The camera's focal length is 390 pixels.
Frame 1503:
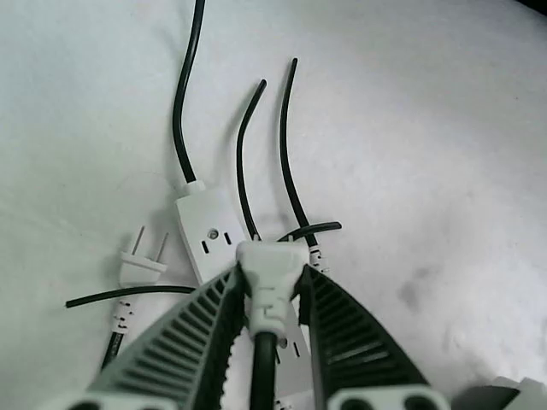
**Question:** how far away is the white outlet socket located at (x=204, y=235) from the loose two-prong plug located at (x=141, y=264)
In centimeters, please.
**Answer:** 3.4 centimetres.

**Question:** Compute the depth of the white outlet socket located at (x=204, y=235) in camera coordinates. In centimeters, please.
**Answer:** 19.8 centimetres.

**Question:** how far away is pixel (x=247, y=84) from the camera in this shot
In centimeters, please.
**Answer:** 24.4 centimetres.

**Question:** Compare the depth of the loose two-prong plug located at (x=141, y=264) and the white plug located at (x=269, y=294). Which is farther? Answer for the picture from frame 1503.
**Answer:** The loose two-prong plug.

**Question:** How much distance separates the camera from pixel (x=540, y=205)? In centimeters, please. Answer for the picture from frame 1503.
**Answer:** 24.4 centimetres.

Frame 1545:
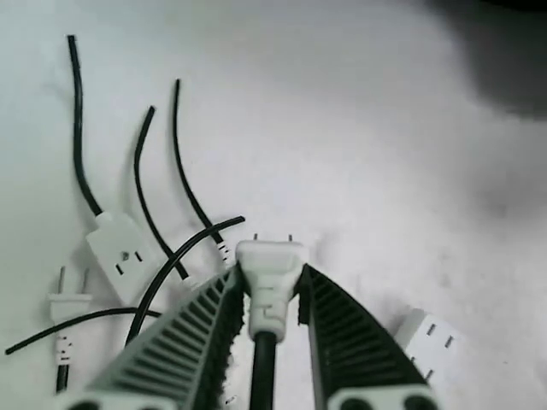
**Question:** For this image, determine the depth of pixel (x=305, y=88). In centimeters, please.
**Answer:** 28.1 centimetres.

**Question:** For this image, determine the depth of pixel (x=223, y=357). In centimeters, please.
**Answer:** 9.9 centimetres.

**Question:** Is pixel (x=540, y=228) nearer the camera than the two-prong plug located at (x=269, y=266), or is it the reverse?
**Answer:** The two-prong plug located at (x=269, y=266).

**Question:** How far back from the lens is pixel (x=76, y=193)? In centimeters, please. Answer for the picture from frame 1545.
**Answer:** 24.8 centimetres.

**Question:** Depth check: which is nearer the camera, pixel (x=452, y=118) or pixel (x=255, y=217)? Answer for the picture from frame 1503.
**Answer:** Pixel (x=255, y=217).

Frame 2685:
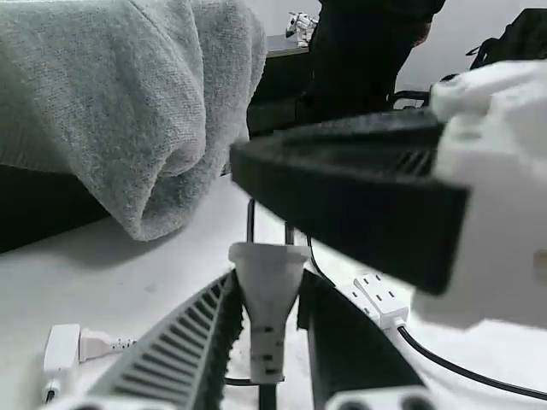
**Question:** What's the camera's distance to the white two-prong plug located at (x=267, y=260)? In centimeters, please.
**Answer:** 11.6 centimetres.

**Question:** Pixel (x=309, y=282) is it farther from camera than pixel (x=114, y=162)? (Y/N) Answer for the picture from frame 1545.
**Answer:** N.

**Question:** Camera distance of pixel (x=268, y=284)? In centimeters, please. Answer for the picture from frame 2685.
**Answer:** 11.8 centimetres.

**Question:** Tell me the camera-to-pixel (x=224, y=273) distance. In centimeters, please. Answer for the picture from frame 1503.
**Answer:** 12.1 centimetres.

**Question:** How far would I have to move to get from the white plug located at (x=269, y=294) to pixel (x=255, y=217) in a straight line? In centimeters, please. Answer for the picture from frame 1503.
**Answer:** 10.7 centimetres.

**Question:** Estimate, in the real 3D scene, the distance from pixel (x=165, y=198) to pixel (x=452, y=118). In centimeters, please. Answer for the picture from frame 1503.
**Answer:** 18.9 centimetres.

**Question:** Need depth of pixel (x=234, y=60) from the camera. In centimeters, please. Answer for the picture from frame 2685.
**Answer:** 41.1 centimetres.

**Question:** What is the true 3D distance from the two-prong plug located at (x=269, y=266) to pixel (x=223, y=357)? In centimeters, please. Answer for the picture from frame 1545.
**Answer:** 3.3 centimetres.

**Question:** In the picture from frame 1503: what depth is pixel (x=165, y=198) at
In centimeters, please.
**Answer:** 21.4 centimetres.

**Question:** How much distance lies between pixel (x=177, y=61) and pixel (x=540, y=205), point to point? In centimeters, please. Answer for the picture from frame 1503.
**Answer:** 24.3 centimetres.

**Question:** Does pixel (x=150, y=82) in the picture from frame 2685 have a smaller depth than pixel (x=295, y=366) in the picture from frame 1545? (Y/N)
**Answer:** N.

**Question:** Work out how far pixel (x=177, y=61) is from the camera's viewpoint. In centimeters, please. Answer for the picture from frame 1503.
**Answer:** 24.1 centimetres.

